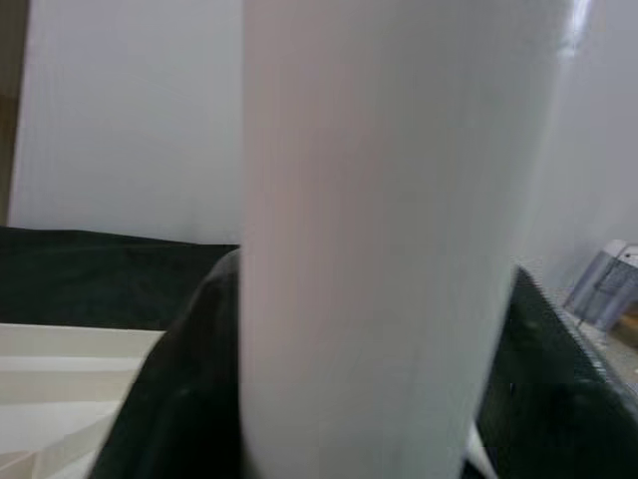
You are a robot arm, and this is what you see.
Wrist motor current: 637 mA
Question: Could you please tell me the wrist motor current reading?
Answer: 637 mA

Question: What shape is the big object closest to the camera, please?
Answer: It looks roughly cylindrical, with a smooth, rounded surface.

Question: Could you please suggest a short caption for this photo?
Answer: Blurry close-up of a smooth white object

Question: Estimate the real-world distance between the spot at <455, 82> and the spot at <433, 276>.
Answer: 0.028 m

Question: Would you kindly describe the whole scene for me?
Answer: A smooth, whitish object fills the middle of the view, with dark, blurry shapes on either side of it. Behind it are pale, plain surfaces, with a cream-coloured ledged item at the lower left. A partly clear object sits at the right edge.

Question: Between the point at <380, 239> and the spot at <550, 340>, what's the distance?
Answer: 0.034 m

